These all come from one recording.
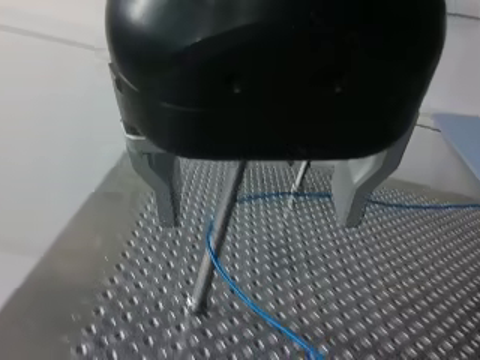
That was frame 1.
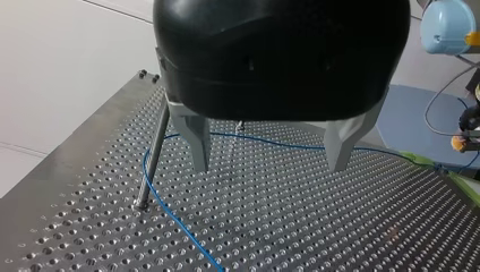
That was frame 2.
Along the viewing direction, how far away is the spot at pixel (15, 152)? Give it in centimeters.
roughly 144.5 cm
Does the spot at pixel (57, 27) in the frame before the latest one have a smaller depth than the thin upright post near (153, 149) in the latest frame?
no
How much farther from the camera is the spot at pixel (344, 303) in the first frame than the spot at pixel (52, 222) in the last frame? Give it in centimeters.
6.8 cm
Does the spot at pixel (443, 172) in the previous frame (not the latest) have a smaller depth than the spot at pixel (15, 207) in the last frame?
no
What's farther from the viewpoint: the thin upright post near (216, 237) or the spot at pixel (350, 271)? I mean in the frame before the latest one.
the spot at pixel (350, 271)
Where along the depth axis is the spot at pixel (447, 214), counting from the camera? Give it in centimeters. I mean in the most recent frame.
roughly 67.4 cm
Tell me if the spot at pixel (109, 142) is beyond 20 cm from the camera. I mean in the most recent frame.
yes
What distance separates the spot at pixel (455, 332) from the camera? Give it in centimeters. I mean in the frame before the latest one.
roughly 42.1 cm
